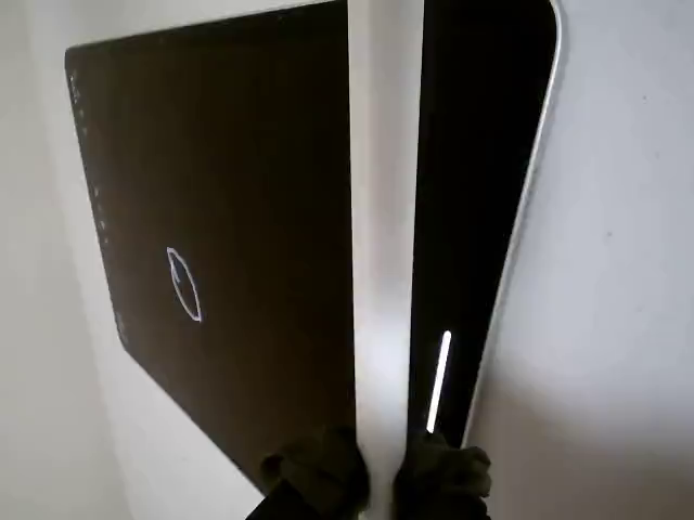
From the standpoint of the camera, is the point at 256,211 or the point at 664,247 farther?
the point at 256,211

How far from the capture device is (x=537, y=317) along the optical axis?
6.9 cm

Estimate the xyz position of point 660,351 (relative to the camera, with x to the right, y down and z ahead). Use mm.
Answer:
(53, 10, 57)

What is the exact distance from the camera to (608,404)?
0.214ft

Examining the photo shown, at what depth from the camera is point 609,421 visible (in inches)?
2.59

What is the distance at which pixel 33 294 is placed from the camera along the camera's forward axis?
0.376m

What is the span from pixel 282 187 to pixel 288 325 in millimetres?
46

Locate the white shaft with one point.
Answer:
(385, 271)

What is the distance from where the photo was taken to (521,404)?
0.077 meters

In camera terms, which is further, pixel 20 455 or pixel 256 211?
pixel 20 455

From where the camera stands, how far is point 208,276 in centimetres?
16.1

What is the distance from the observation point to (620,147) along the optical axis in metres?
0.054

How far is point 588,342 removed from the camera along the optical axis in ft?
0.212

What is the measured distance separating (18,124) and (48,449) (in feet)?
1.117

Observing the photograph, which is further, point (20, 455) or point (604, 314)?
point (20, 455)

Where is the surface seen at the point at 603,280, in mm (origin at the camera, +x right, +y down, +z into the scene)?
(46, -1, 60)

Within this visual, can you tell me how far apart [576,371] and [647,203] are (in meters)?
0.030
